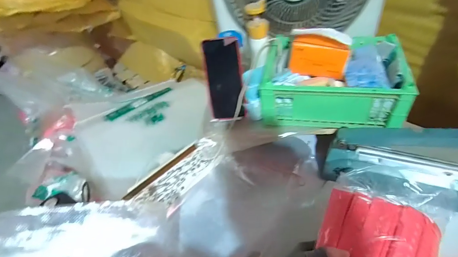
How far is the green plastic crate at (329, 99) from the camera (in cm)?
55.2
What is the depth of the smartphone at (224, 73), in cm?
50.6
